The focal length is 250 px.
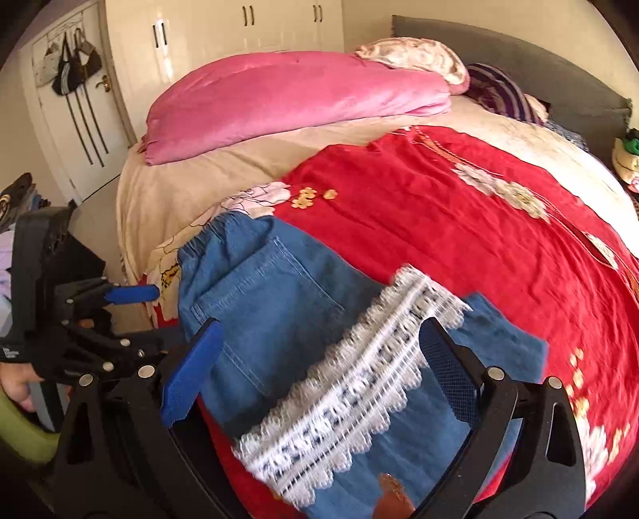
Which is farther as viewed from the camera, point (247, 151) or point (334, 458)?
point (247, 151)

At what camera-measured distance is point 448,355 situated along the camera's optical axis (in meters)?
0.08

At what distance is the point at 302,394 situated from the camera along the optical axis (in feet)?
0.49

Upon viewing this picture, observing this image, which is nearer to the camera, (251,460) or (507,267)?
(251,460)

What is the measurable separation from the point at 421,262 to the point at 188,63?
7.445 ft

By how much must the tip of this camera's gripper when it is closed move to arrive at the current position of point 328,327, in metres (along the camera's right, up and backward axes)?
(0.006, -0.023, -0.067)

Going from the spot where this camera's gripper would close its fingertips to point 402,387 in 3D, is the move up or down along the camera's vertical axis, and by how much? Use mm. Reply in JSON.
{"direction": "down", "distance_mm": 57}

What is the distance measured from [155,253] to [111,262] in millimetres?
1146

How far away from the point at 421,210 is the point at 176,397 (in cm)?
31.4

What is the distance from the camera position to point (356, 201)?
0.33 metres

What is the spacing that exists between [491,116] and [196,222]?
1.26m

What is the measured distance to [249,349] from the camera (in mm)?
181

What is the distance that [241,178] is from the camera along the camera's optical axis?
0.42 metres

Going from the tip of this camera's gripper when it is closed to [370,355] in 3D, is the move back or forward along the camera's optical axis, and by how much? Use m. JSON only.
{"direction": "forward", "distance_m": 0.032}

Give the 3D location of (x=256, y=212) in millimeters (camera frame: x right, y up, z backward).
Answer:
(-82, 55, -312)

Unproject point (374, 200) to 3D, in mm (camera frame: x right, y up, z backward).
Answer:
(74, 74, -321)

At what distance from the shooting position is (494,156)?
1.425ft

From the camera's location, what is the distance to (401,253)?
25.8cm

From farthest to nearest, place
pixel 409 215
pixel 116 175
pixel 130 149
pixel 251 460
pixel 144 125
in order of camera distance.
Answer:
pixel 116 175 > pixel 144 125 > pixel 130 149 > pixel 409 215 > pixel 251 460

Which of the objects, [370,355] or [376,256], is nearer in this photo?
[370,355]

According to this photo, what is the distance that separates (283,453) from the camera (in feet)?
0.41

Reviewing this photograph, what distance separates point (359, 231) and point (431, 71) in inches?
40.28

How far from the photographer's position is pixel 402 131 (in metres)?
0.48

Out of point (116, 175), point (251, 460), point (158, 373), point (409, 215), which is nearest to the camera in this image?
point (158, 373)

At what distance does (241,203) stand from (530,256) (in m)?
0.40

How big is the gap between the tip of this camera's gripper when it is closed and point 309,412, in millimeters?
69

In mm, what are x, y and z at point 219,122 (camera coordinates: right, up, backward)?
(-247, 329, -509)
